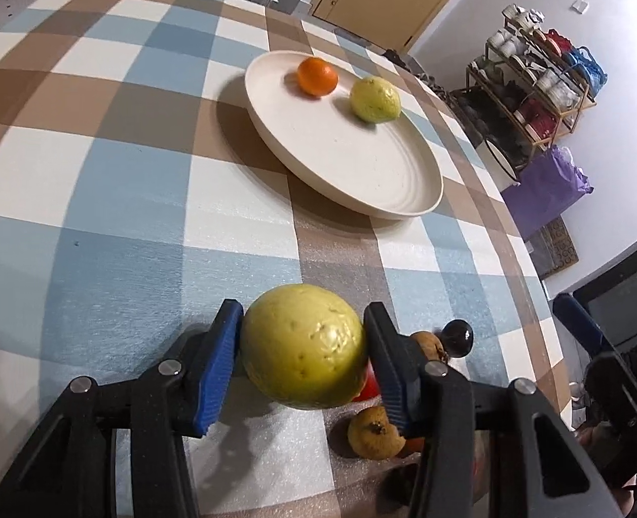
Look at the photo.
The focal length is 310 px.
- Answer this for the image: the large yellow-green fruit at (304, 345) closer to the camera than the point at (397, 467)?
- yes
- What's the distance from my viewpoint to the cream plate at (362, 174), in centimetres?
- The depth is 24.5 centimetres.
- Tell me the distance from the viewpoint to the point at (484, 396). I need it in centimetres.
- It's about 7.1 centimetres away.
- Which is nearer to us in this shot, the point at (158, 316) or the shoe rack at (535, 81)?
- The nearer one is the point at (158, 316).
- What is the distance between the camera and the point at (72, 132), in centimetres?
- About 13.0 centimetres from the camera.
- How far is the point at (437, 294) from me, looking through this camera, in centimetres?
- 22.9 centimetres.
